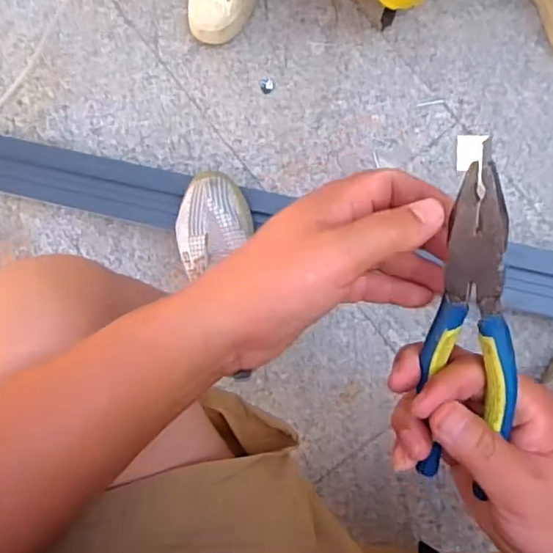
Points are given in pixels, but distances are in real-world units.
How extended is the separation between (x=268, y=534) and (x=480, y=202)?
31.3cm

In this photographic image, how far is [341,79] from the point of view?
0.91m

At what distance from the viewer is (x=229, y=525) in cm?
44.2

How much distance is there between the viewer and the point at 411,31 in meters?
0.90

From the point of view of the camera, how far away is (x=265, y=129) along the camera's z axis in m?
0.91

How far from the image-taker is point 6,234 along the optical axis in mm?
950

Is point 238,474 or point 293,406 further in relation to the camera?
point 293,406

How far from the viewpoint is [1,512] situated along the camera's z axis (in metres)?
0.29

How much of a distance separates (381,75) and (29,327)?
0.71 metres

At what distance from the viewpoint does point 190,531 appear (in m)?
0.43

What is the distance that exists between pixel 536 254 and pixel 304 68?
45.0 centimetres

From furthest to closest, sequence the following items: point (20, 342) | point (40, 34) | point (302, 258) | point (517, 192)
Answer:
point (40, 34) > point (517, 192) > point (20, 342) > point (302, 258)

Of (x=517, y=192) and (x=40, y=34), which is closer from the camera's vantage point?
(x=517, y=192)

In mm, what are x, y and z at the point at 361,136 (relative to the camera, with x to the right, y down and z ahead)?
(132, -218, 897)

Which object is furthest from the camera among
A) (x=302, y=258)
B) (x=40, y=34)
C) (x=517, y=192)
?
(x=40, y=34)

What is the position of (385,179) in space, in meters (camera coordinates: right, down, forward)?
(0.064, -0.057, 0.337)

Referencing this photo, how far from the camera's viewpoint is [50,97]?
3.142 ft

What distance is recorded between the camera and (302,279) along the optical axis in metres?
0.28

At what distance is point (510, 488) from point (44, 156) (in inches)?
33.67

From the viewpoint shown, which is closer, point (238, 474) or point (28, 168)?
point (238, 474)

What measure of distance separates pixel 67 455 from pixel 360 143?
707 mm

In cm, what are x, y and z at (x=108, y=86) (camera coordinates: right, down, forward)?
(-27.5, -31.2, 94.7)

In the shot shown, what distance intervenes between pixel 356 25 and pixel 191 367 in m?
0.77
